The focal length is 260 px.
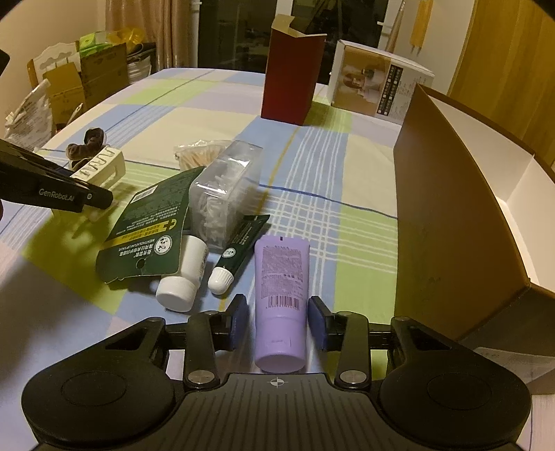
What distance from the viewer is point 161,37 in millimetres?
1077

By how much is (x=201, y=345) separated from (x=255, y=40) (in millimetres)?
1916

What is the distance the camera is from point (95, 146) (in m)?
0.247

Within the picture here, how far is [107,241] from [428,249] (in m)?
0.246

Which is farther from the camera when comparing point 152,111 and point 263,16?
point 263,16

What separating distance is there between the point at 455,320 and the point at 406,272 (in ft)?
0.306

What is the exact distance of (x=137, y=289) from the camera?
6.59 inches

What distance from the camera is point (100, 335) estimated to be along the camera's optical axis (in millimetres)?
138

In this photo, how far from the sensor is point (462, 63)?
0.401 meters

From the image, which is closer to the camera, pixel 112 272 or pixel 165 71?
pixel 112 272

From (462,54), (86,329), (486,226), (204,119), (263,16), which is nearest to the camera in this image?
(486,226)

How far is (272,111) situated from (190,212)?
0.259 metres

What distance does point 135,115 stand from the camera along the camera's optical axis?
0.362m

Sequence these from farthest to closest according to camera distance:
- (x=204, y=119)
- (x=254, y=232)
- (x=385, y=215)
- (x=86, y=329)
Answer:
(x=204, y=119), (x=385, y=215), (x=254, y=232), (x=86, y=329)

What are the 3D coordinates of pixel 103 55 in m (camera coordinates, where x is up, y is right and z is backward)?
(0.834, -0.786, -0.748)

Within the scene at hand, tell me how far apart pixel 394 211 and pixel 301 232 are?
116 mm

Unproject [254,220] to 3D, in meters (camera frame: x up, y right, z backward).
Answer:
(0.015, -0.018, -0.212)

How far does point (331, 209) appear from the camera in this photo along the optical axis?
0.250 metres

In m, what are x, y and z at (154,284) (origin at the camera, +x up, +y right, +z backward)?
(-0.033, -0.088, -0.172)

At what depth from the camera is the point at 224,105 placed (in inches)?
15.65

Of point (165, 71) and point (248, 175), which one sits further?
point (165, 71)

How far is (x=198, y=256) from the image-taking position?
16.7cm

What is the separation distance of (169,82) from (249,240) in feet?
1.696
